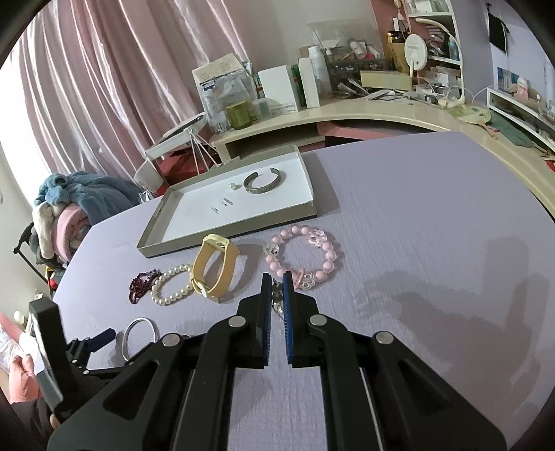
**Question:** What distance is the silver cuff at (x=265, y=184) from the camera at? Use mm. Return JSON.
**Answer:** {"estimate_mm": 372}

**Question:** What distance is the point at (x=257, y=211) from the camera at? Use mm. Return JSON.
**Answer:** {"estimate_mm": 323}

**Question:** What distance is the tray at (x=194, y=239) from the camera at? Use mm. Return JSON.
**Answer:** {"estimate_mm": 293}

**Question:** What distance is the point at (x=170, y=99) from the camera at? Use mm. Return JSON.
**Answer:** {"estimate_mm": 826}

**Question:** What distance is the pearl at (x=232, y=187) from the camera at? Use mm. Return JSON.
**Answer:** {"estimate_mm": 386}

**Question:** What distance is the point at (x=306, y=154) from the camera at? Use mm. Return JSON.
**Answer:** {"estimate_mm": 414}

**Question:** quick check: the point at (x=432, y=165) or the point at (x=183, y=210) closer to cam? Return JSON.
**Answer:** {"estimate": "point at (x=432, y=165)"}

**Question:** So how far away from us is the point at (x=108, y=305) in this picture? Use mm. Return JSON.
**Answer:** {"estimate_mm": 266}

